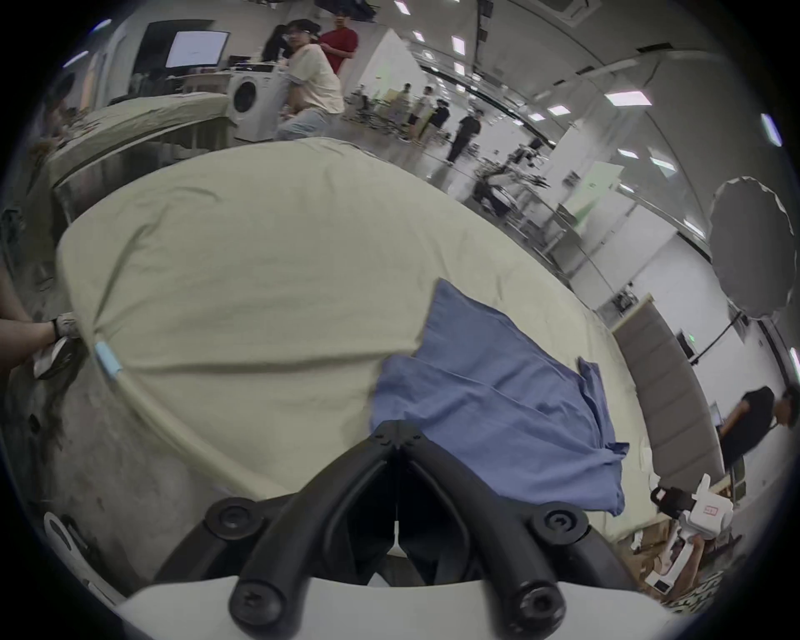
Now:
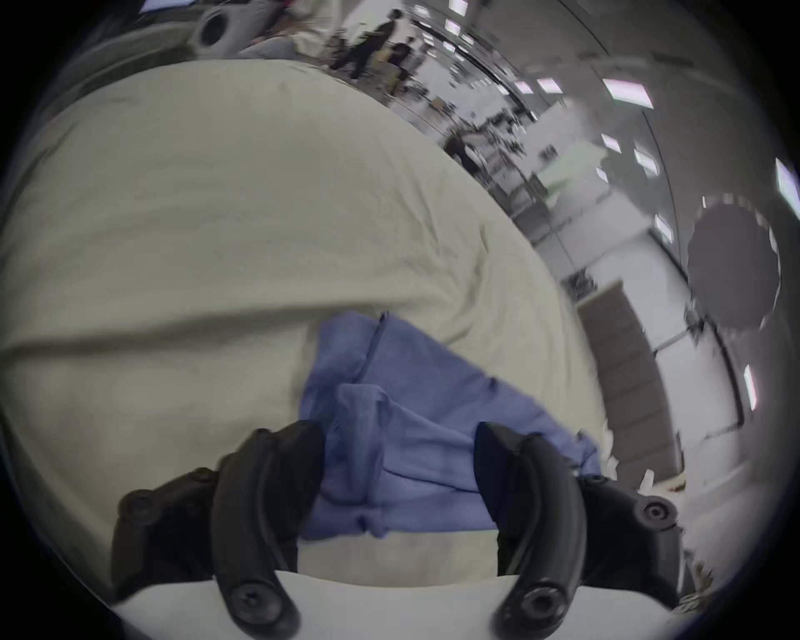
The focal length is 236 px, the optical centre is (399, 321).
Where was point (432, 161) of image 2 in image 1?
[455, 223]
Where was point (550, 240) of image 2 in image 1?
[586, 267]
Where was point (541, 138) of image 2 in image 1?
[562, 165]
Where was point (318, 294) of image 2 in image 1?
[380, 345]
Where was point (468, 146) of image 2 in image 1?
[494, 188]
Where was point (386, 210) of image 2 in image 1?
[419, 283]
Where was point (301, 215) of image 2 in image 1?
[365, 296]
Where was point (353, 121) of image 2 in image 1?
[386, 203]
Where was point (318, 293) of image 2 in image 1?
[380, 344]
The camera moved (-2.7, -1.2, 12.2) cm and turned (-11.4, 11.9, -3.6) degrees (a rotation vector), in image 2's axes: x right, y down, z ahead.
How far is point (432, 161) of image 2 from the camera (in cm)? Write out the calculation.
Match in image 1: (455, 223)
Lens distortion: too large to triangulate
Depth by eye ≈ 55.0 cm
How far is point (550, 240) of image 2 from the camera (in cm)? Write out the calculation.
Match in image 1: (586, 267)
Lens distortion: too large to triangulate
Depth by eye ≈ 297.6 cm
